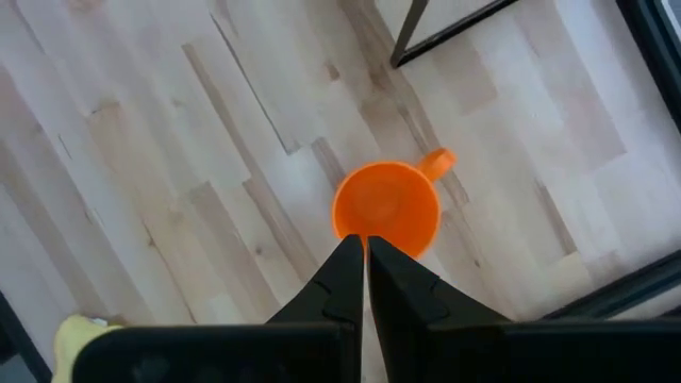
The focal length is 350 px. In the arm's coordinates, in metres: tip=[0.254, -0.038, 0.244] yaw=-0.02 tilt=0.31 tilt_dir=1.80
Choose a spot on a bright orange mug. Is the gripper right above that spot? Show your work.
Bright orange mug: pixel (386, 207)
Where the gripper would land: (368, 193)
Offset right in the picture ≈ 0.019 m
Offset up in the picture ≈ -0.015 m
Picture right, in the arm's axes = (cos(yaw), sin(yaw)) = (cos(-0.02), sin(-0.02)) = (1.000, -0.020)
Picture up, in the arm's axes = (-sin(yaw), cos(yaw)) = (0.020, 1.000)
Move = offset right × picture right + offset up × picture up = 0.019 × (1.000, -0.020) + (-0.015) × (0.020, 1.000) = (0.019, -0.015) m
Goal = tip + move = (0.254, -0.038) + (0.019, -0.015) = (0.273, -0.053) m
Length of the move = √(0.019² + (-0.015)²) = 0.024 m
Lined up (within 0.02 m)? 0.024 ≥ 0.02, so no
